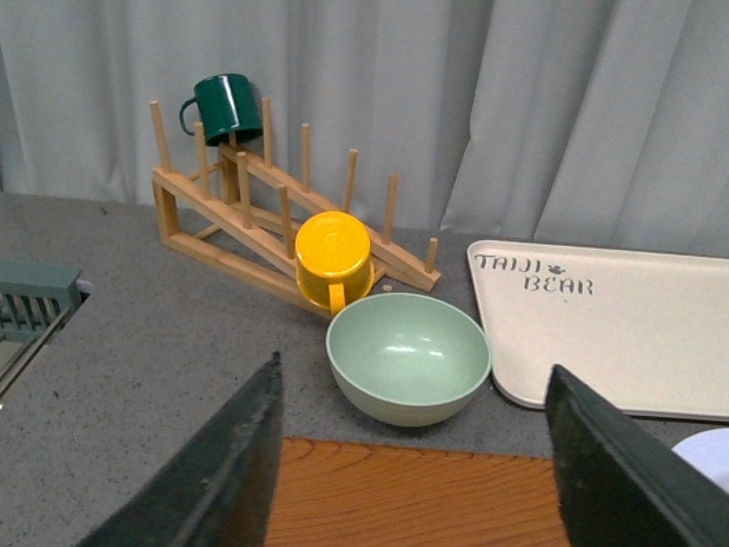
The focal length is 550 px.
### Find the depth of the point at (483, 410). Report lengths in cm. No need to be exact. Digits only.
48

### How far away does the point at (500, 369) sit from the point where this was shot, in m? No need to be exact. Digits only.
0.52

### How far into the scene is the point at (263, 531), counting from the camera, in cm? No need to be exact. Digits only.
9

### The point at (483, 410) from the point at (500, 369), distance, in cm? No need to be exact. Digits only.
5

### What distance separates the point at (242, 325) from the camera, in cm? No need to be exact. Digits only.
55

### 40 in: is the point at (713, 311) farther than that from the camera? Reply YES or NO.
NO

